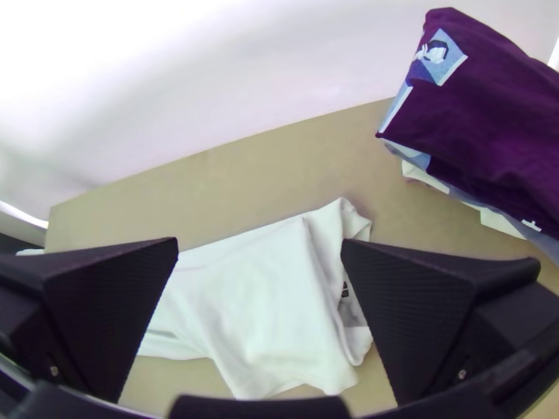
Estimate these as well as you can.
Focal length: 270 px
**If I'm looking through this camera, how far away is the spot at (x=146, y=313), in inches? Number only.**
3.1

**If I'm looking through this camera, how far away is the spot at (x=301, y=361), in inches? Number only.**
11.0

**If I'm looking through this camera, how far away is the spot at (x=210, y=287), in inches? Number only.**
13.2

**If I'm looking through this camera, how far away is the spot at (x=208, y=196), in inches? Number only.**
15.4

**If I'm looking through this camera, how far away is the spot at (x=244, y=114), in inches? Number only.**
18.2

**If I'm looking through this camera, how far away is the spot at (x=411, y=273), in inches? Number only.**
2.6

